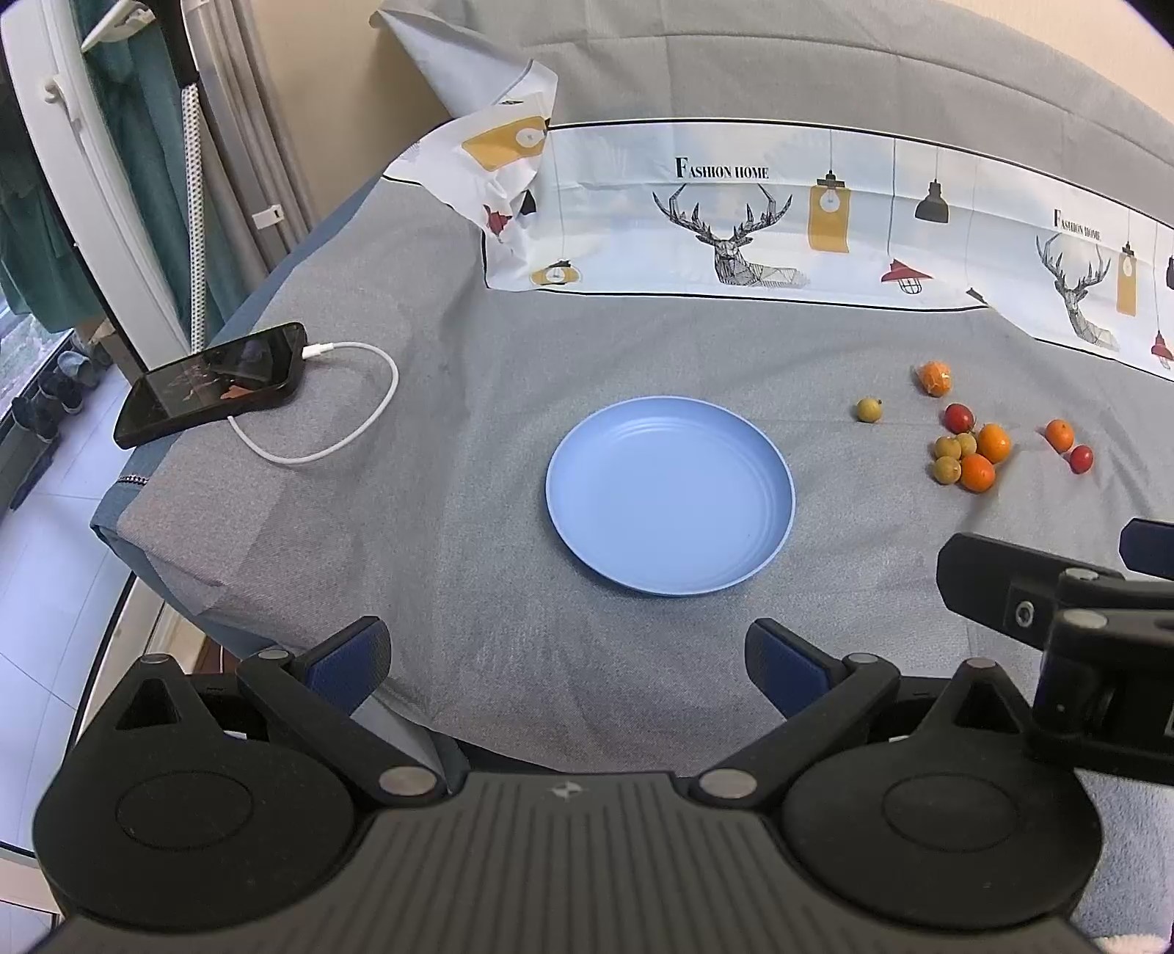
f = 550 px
- Project the centers of the red tomato at (955, 419) and the black phone onto the image's horizontal axis. Which end of the resulting interval, left or right, comes from the red tomato at (955, 419)?
= right
- To push the red tomato at (955, 419) toward the black phone, which side of the red tomato at (955, 419) does my hand go on, left or right, from the camera's view?
= right
- If this photo were printed and then turned round through a full circle, which side would the orange fruit at (976, 468) be on, left or right?
= right
